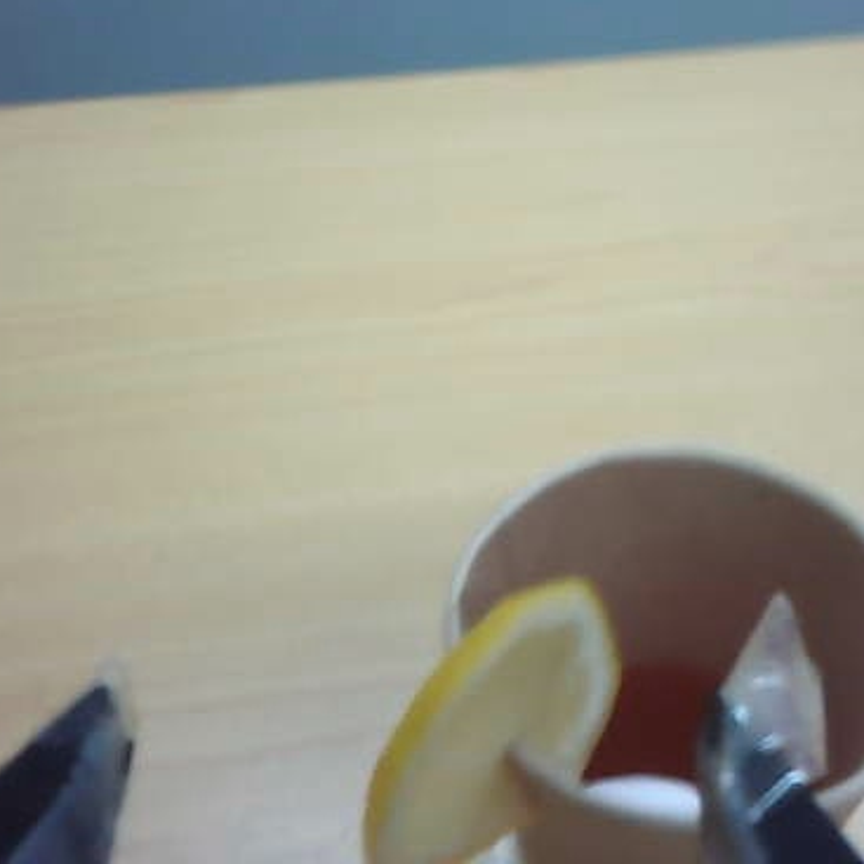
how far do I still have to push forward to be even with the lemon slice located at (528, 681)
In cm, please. 4.0 cm
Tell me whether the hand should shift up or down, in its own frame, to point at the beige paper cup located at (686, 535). down
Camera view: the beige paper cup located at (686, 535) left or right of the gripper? right
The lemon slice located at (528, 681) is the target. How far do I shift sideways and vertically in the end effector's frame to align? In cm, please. right by 1.1 cm / down by 3.9 cm
